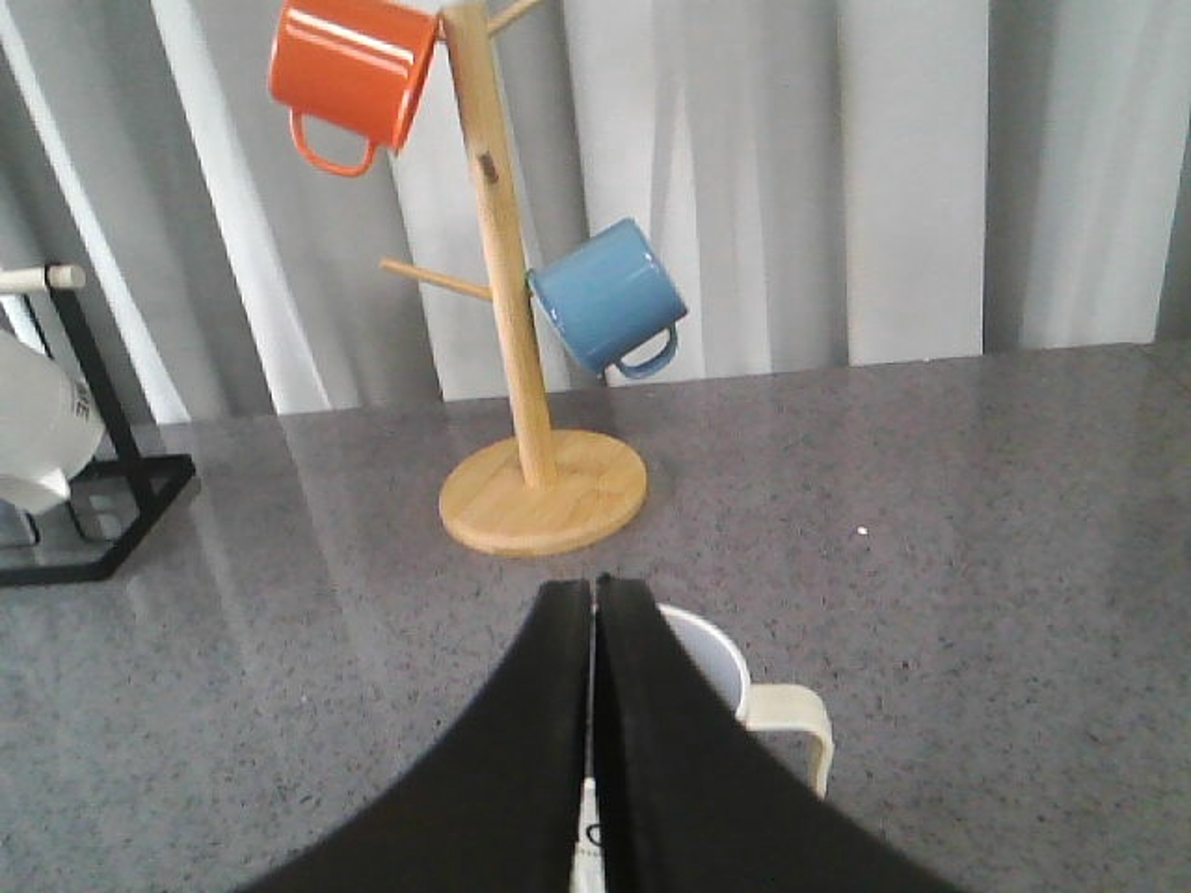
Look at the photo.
Planning a pinch grasp: is the cup at pixel [609, 296] narrower than the 100 millimeters finger gap?
Answer: Yes.
Camera distance of the cup at pixel [609, 296]? Give it in millimetres. No need to be exact. Digits only.
Answer: 498
